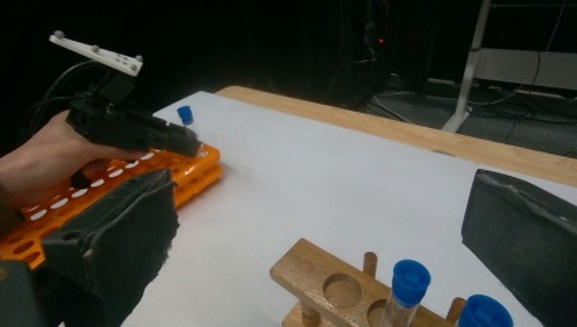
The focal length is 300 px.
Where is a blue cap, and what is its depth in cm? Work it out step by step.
Position in the image: (411, 275)
Endpoints: (399, 300), (417, 264)
Size in pixels = sqrt((417 - 399)^2 + (300 - 264)^2) = 40 px
Physical size: about 1.9 cm
Depth = focal length * physical size / size in pixels = 300 * 1.9 / 40 = 14.2 cm
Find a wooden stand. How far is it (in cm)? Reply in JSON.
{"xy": [342, 294], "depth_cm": 17.9}
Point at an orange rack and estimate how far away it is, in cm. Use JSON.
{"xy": [198, 172], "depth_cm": 37.8}
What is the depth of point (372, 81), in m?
1.986
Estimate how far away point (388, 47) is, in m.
2.051
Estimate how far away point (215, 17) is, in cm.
149.2
